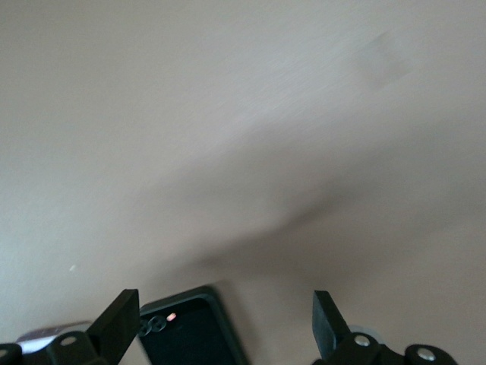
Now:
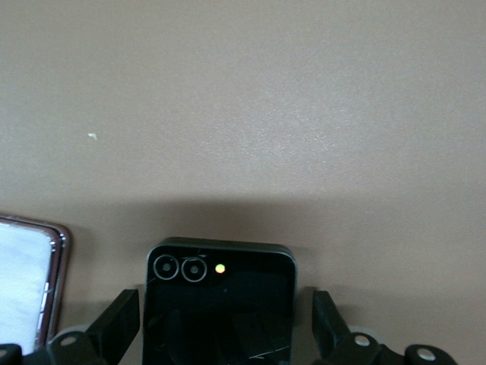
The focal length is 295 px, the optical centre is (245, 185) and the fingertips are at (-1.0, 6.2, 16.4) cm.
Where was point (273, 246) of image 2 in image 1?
[198, 290]
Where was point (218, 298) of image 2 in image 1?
[177, 333]
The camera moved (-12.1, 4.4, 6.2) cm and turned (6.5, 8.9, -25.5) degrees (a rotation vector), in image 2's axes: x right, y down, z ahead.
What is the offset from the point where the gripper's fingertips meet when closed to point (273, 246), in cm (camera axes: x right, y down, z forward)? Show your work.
Same point in image 1: (198, 290)
Lens distortion: small
Without the rotation = (198, 290) rotated by (-6.5, -8.9, 25.5) degrees = (94, 290)
Parallax in x = 94 - 273 = -179 px
Pixels from centre = 94 - 245 = -151 px
Depth = (focal length · move right - pixels from centre · move ahead) / parallax = (295 · (-12.1) - (-151) · 6.2) / (-179) = (-3569.5 - (-936.2)) / (-179) = -2633.3 / (-179) = 14.7 cm
Right of the camera = (x - centre x) · depth / focal length = (273 - 245) · 14.7 / 295 = 1.4 cm
Down from the camera = (y - centre y) · depth / focal length = (246 - 185) · 14.7 / 295 = 3.0 cm
Offset = (right, down, depth) - fingertips = (1.4, 3.0, 14.7) - (-1.0, 6.2, 16.4) = (2.4, -3.2, -1.7) cm
Between the fingers? no
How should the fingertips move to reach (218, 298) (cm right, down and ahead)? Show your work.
Same point in image 1: (177, 333)
Lens distortion: small
Without the rotation = (177, 333) rotated by (-6.5, -8.9, 25.5) degrees = (48, 327)
Parallax in x = 48 - 218 = -170 px
Pixels from centre = 48 - 245 = -197 px
Depth = (focal length · move right - pixels from centre · move ahead) / parallax = (295 · (-12.1) - (-197) · 6.2) / (-170) = (-3569.5 - (-1221.4)) / (-170) = -2348.1 / (-170) = 13.8 cm
Right of the camera = (x - centre x) · depth / focal length = (218 - 245) · 13.8 / 295 = -1.3 cm
Down from the camera = (y - centre y) · depth / focal length = (298 - 185) · 13.8 / 295 = 5.3 cm
Offset = (right, down, depth) - fingertips = (-1.3, 5.3, 13.8) - (-1.0, 6.2, 16.4) = (-0.3, -0.9, -2.6) cm
Between the fingers? maybe
